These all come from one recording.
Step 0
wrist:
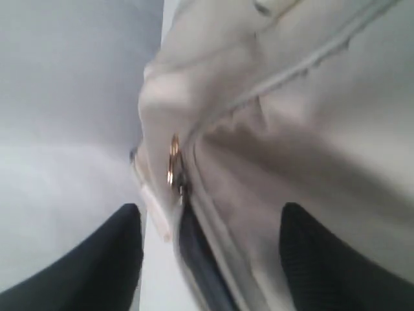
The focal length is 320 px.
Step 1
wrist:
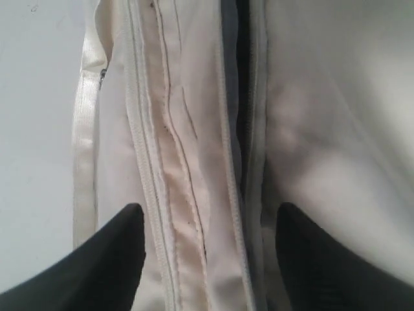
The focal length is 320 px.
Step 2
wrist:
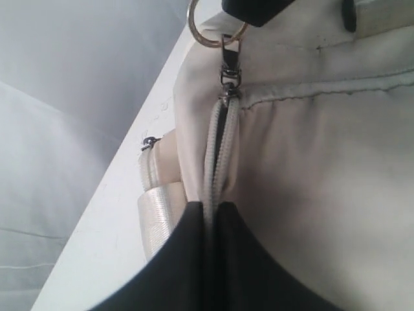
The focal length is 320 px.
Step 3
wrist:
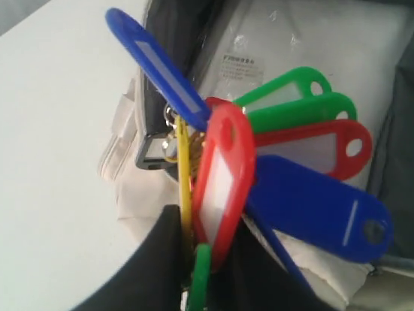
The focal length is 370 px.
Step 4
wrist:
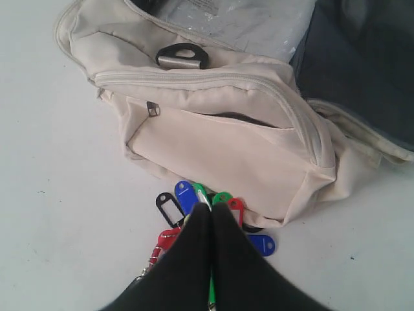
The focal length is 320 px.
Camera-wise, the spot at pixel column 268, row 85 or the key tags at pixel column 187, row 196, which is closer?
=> The spot at pixel column 268, row 85 sits closer.
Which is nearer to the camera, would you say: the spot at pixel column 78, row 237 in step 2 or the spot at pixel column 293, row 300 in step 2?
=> It's the spot at pixel column 293, row 300 in step 2.
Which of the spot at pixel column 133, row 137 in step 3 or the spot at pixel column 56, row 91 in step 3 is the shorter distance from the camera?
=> The spot at pixel column 133, row 137 in step 3 is closer to the camera.
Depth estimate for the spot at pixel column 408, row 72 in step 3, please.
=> That's 35 cm.
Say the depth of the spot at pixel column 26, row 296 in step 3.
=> It's 51 cm away.
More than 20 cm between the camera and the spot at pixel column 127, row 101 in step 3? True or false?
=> True
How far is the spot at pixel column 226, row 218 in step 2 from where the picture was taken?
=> Somewhere near 10 cm.
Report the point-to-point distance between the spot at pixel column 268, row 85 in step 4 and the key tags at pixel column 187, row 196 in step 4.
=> Looks like 17 cm.
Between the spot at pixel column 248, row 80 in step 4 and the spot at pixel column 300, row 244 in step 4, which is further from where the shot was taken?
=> The spot at pixel column 300, row 244 in step 4 is further.
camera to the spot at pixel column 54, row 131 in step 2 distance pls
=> The spot at pixel column 54, row 131 in step 2 sits about 44 cm away.
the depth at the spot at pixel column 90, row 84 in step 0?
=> Somewhere near 50 cm.
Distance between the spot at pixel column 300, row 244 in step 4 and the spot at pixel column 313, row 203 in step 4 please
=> About 5 cm, straight-line.
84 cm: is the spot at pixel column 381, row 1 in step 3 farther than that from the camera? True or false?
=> False
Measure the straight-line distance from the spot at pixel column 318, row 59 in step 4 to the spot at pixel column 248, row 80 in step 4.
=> Roughly 16 cm in a straight line.
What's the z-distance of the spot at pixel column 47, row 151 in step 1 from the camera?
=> About 30 cm.
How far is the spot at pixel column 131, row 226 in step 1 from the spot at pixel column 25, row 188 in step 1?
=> 23 cm
